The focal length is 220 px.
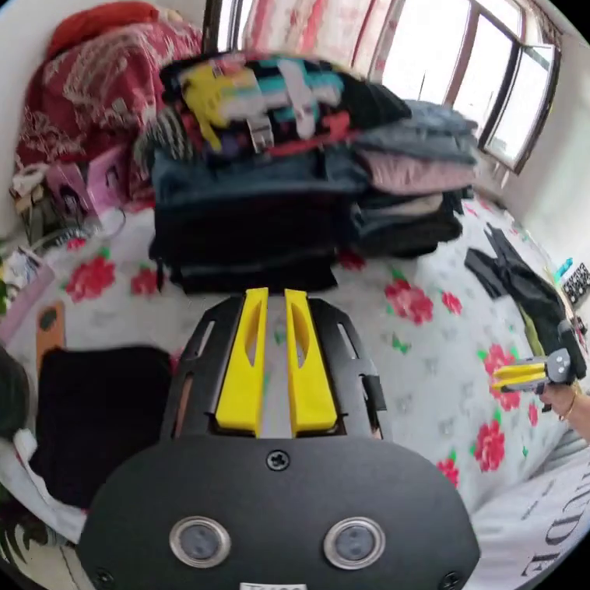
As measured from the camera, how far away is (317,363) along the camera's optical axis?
81 mm

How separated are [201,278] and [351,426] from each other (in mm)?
371

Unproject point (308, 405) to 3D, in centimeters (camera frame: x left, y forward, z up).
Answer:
(-0.5, 6.7, -3.6)

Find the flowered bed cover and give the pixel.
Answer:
(420, 369)

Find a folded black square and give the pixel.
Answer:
(96,412)

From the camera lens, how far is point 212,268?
366 millimetres

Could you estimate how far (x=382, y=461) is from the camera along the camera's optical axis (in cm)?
4.6

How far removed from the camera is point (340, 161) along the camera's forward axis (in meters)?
0.307

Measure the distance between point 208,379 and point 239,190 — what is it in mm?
265

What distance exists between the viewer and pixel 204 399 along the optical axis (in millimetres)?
64

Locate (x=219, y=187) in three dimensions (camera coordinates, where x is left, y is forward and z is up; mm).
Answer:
(99, 261, 144)

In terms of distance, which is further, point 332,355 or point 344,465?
point 332,355

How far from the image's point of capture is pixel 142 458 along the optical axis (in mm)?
40

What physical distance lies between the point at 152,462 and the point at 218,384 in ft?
0.113

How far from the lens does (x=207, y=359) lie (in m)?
0.077

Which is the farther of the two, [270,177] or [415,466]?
[270,177]

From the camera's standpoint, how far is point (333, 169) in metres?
0.305

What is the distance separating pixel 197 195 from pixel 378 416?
0.299m

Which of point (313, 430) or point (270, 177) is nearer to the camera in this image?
point (313, 430)
